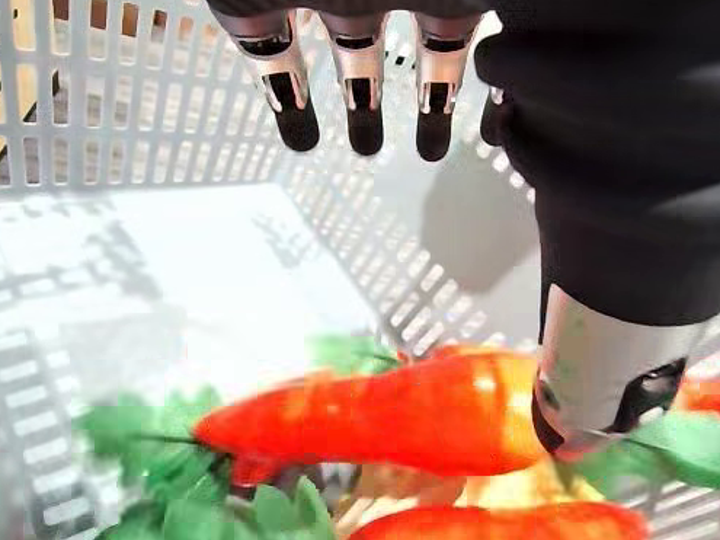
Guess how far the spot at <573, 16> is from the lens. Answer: 5.3 centimetres
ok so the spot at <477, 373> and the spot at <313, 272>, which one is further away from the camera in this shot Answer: The spot at <313, 272>
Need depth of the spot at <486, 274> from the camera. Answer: 28.5 centimetres
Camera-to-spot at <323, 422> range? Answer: 19.8 centimetres
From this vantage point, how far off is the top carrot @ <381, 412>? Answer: 19.0 centimetres
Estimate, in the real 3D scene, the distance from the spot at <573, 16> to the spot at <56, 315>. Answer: 30.6 centimetres
